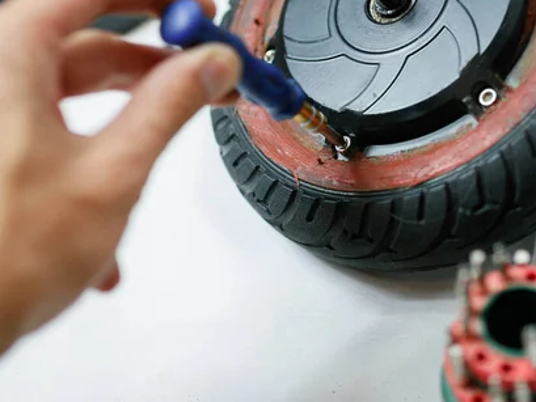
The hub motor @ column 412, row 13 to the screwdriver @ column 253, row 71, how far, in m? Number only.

0.098

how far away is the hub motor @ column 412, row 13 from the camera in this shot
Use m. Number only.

0.494

